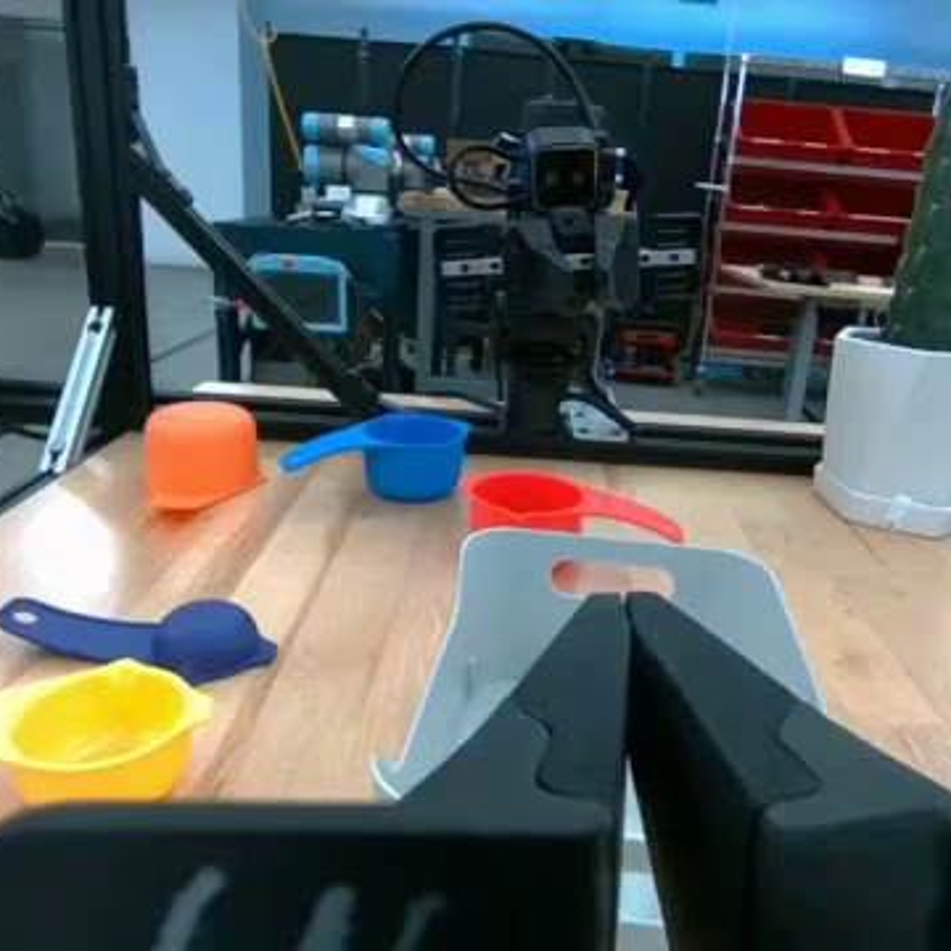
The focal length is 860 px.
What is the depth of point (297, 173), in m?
2.90
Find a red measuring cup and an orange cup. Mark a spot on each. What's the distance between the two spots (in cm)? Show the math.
Red measuring cup: at (521, 500), depth ~ 55.4 cm
Orange cup: at (199, 434), depth ~ 59.8 cm
Gap in the image plane ~ 23.1 cm
Depth gap = 59.8 - 55.4 = 4.4 cm
Straight-line distance = sqrt(gap in the image plane**2 + depth gap**2) = sqrt(23.1**2 + 4.4**2) = 23.5 cm
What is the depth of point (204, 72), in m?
4.88
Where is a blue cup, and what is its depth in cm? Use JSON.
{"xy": [410, 445], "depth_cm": 60.5}
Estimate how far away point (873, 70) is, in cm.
375.3
